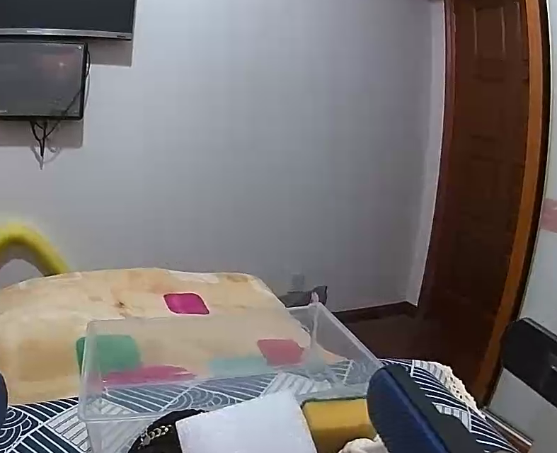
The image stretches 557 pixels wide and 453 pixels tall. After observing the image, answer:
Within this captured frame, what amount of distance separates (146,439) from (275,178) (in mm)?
1708

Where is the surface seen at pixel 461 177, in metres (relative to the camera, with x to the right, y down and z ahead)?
(1.017, -0.271, 2.237)

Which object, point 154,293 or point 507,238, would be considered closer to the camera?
point 154,293

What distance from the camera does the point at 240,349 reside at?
46.3 centimetres

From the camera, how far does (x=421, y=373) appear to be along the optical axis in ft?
1.561

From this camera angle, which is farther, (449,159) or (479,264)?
(449,159)

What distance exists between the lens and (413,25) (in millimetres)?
2208

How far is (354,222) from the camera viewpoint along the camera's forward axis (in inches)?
87.74

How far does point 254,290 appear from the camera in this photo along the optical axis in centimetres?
104.8

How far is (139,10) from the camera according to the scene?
1.470 m

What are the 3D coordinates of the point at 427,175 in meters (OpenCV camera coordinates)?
(0.876, -0.298, 2.432)

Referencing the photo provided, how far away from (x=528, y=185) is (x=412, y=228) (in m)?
1.250

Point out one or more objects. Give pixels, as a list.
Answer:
- clear bin (224, 362)

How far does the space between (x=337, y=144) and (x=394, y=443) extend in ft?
6.703

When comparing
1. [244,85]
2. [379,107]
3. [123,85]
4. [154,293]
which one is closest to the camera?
[154,293]

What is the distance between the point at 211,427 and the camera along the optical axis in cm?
23.6

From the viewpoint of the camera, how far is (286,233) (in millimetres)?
2025

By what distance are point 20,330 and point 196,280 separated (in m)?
0.488
